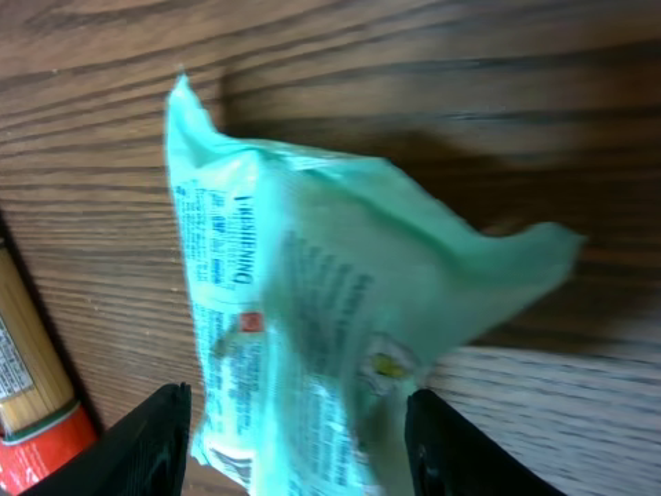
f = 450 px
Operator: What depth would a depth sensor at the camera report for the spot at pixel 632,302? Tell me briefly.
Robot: Depth: 9.1 cm.
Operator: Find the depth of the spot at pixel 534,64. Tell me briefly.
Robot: Roughly 8.2 cm.
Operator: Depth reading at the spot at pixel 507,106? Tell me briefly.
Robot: 8.6 cm or so.
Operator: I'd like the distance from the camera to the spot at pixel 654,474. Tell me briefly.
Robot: The camera is 10.2 cm from the spot at pixel 654,474.
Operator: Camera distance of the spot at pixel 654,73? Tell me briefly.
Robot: 7.6 cm or so.
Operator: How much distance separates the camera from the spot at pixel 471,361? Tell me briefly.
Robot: About 11.0 cm from the camera.
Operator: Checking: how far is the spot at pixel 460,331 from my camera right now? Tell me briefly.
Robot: Its depth is about 7.3 cm.
